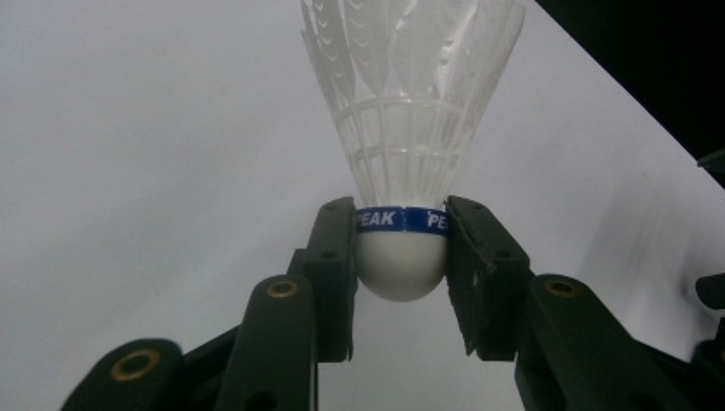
depth of the spot at pixel [75, 31]: 20 cm.
the spot at pixel [249, 23] depth estimate: 24 cm.
lens-to-spot at pixel [104, 315] distance: 16 cm.
the spot at pixel [104, 315] to the spot at pixel [572, 242] dist: 28 cm.
